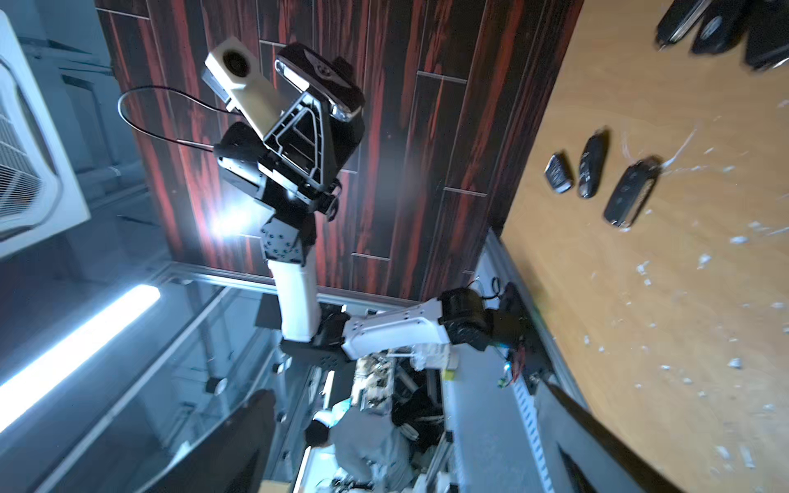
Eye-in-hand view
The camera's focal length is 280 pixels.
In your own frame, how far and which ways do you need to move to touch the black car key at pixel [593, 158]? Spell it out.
Two hundred fifty-five millimetres to the right, nineteen millimetres up, three hundred seventeen millimetres forward.
